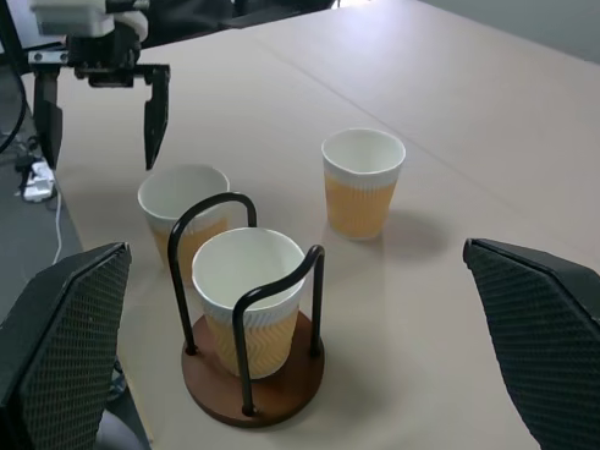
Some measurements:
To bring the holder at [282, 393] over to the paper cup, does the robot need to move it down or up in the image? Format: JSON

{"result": "up"}

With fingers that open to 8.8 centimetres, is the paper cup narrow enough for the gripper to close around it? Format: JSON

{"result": true}

